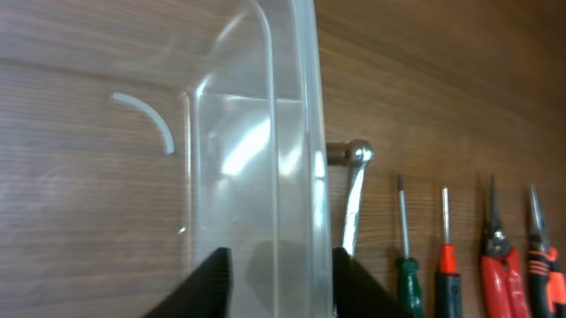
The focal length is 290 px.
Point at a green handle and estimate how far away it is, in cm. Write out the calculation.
Position in the image: (408, 265)
Opposite edges: (397, 290), (419, 287)
Apparent size = sqrt((419 - 397)^2 + (290 - 287)^2) = 22 px
Real size ≈ 1.6 cm
Depth = focal length * real size / apparent size = 290 * 1.6 / 22 = 21.1 cm
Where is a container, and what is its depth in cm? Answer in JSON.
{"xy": [164, 151], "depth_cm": 15.1}
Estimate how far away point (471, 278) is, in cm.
27.6
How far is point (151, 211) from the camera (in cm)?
14.6
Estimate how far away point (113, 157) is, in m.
0.140
